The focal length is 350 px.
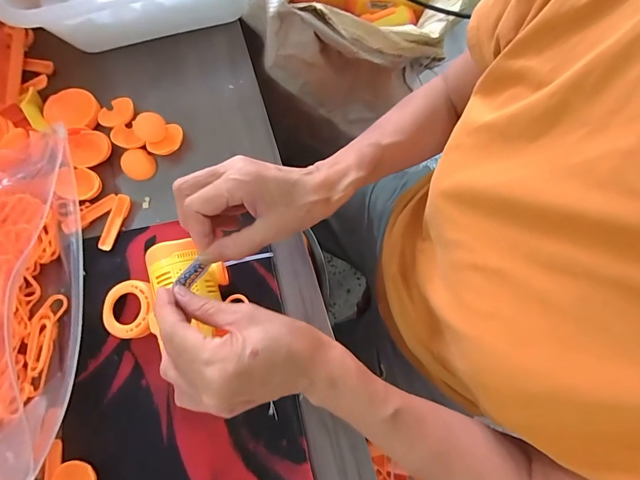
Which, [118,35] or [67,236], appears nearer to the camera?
[67,236]

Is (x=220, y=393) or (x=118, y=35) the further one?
(x=118, y=35)

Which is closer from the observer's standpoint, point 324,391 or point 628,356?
point 628,356

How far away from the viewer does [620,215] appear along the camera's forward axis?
0.492 feet

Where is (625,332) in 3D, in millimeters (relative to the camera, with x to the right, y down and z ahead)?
(138, 42, 156)

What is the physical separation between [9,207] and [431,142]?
438mm

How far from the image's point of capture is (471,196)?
240 mm

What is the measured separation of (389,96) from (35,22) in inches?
16.28

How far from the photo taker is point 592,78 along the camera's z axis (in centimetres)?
16.7

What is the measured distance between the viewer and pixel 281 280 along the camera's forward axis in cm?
36.9

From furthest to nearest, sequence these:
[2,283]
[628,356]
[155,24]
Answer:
1. [155,24]
2. [2,283]
3. [628,356]

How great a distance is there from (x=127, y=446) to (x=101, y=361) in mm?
85

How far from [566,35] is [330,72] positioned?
0.924 feet

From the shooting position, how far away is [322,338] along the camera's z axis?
0.819 ft

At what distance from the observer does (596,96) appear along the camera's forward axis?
165 millimetres

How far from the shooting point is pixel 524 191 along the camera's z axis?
0.656ft

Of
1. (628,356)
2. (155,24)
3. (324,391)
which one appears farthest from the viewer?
(155,24)

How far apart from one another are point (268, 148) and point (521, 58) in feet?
0.874

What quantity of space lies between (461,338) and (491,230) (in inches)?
3.51

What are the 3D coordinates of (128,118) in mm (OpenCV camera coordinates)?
(-223, -142, 403)

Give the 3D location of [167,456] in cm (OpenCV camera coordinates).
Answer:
(-14.5, 20.6, 33.0)

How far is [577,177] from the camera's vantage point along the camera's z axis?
0.170m

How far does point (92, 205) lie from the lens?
1.270 feet
